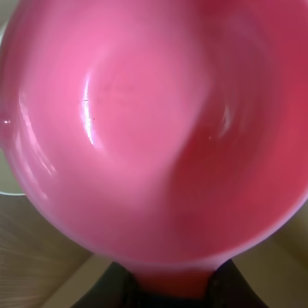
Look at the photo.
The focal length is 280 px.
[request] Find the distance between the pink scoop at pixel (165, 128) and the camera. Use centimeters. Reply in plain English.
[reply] 8.8 centimeters.
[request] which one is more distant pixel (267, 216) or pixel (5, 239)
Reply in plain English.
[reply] That would be pixel (5, 239).
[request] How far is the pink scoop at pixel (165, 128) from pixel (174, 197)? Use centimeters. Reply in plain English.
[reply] roughly 2.2 centimeters
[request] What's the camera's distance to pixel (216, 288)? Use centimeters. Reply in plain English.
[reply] Somewhere near 6.6 centimeters.
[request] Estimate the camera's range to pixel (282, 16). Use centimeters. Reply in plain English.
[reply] Somewhere near 6.7 centimeters.
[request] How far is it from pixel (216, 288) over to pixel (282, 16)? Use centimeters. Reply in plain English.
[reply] Roughly 6.9 centimeters.
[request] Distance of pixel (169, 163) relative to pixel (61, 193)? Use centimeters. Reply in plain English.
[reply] Estimated: 3.3 centimeters.
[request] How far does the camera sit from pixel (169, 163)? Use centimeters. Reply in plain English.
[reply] Close to 8.9 centimeters.
